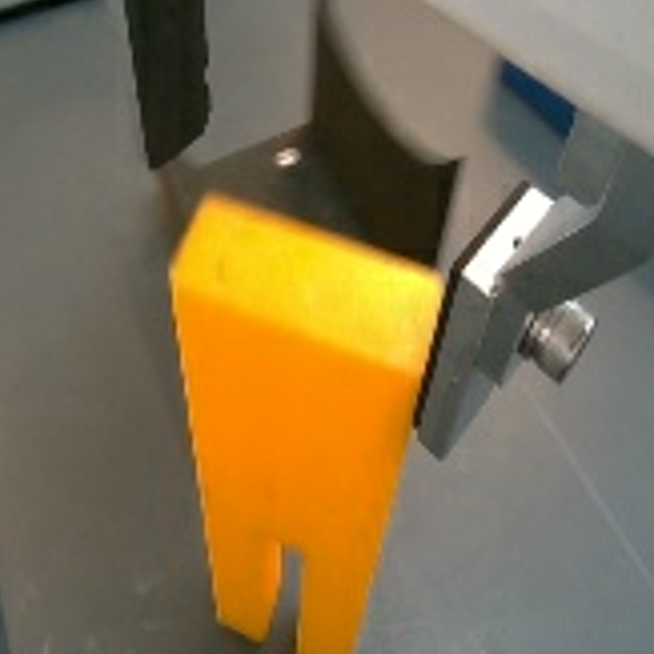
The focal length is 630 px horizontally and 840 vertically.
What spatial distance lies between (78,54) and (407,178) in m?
0.24

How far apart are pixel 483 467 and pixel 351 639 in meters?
0.10

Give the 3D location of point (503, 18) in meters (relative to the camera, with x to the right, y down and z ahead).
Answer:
(0.019, -0.025, 0.072)

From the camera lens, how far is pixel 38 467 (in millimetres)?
264

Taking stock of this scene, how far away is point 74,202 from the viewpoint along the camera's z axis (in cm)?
34.3

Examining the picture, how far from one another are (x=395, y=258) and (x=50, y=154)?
207mm

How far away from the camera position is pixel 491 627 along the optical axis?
248 mm

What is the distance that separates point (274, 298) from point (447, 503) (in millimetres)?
174

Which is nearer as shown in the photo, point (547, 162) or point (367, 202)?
point (367, 202)

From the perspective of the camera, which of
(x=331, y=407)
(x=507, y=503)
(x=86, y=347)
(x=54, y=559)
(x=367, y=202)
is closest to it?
(x=331, y=407)

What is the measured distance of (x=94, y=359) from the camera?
29.4 cm

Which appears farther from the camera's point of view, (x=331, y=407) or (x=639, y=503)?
(x=639, y=503)

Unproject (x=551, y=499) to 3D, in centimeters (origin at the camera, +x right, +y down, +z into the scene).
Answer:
(9.7, 5.6, 27.7)

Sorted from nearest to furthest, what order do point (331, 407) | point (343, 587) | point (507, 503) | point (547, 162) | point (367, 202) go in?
point (331, 407)
point (343, 587)
point (507, 503)
point (367, 202)
point (547, 162)

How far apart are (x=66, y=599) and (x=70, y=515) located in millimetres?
28

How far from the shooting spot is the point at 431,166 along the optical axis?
0.905ft

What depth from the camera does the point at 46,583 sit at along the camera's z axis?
240 mm

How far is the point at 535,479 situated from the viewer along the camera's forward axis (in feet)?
0.93

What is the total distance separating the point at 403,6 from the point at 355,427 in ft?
1.24

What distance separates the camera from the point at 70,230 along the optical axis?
33.3 cm

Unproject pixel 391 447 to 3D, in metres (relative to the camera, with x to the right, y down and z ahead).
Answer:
(0.013, 0.019, 0.132)

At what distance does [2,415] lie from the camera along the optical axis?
0.28m

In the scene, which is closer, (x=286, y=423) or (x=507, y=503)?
(x=286, y=423)
